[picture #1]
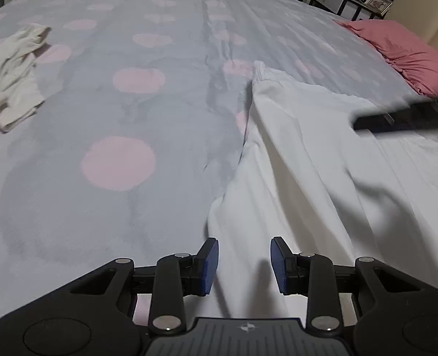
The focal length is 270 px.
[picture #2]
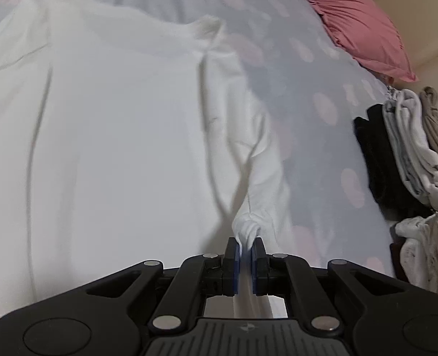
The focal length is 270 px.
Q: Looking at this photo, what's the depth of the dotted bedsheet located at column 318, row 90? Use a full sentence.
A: From where the picture was taken, the dotted bedsheet located at column 318, row 90 is about 434 millimeters away.
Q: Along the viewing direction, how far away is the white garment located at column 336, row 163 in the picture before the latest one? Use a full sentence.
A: The camera sees the white garment located at column 336, row 163 in the picture before the latest one at a depth of 328 millimeters.
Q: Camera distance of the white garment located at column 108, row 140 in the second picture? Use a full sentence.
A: The estimated depth of the white garment located at column 108, row 140 in the second picture from the camera is 192 millimeters.
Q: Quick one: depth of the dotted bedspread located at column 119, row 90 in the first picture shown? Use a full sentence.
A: Seen from the camera, the dotted bedspread located at column 119, row 90 in the first picture shown lies at a depth of 318 millimeters.
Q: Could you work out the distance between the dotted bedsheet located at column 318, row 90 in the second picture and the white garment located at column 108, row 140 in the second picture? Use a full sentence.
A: From the dotted bedsheet located at column 318, row 90 in the second picture to the white garment located at column 108, row 140 in the second picture it is 373 millimeters.
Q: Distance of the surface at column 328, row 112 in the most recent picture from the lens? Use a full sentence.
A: From the lens, the surface at column 328, row 112 in the most recent picture is about 421 millimeters away.
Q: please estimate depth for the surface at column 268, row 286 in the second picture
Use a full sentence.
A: The range from the camera to the surface at column 268, row 286 in the second picture is 101 millimeters.
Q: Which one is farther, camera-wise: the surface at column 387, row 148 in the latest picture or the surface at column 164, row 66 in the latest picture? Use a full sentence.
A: Between the surface at column 164, row 66 in the latest picture and the surface at column 387, row 148 in the latest picture, the one that lies farther from the camera is the surface at column 387, row 148 in the latest picture.
